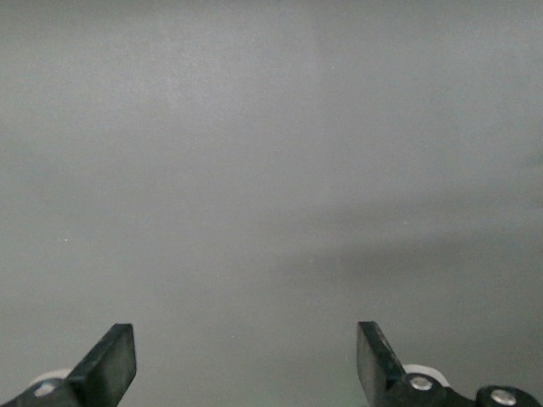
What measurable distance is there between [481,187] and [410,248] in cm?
14.0

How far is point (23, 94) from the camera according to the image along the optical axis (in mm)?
560

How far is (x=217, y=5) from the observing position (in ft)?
1.746

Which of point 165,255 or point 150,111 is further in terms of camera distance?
point 165,255

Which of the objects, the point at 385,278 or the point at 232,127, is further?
the point at 385,278

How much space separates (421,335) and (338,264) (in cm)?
18.7

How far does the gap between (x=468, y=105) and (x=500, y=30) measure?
10.9 cm

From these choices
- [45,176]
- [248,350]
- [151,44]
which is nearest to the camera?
[151,44]

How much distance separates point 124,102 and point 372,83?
14.27 inches

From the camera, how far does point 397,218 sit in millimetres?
588

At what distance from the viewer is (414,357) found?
24.96 inches

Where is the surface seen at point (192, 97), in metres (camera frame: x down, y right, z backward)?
(-0.156, -0.115, -0.558)

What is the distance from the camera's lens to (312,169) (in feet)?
1.888

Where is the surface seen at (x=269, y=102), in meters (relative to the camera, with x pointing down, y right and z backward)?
(-0.147, -0.003, -0.557)

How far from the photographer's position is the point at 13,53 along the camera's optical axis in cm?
54.9

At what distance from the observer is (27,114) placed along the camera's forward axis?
56.6 cm

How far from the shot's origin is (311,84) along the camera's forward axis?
551 mm

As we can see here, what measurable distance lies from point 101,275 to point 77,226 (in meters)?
0.088

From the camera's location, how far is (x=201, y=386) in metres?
0.653

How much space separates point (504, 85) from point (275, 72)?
12.99 inches

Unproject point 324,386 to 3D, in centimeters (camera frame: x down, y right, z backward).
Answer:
(31.2, 9.1, -64.8)

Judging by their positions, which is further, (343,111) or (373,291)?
(373,291)

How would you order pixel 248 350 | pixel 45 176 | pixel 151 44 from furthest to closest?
pixel 248 350 → pixel 45 176 → pixel 151 44
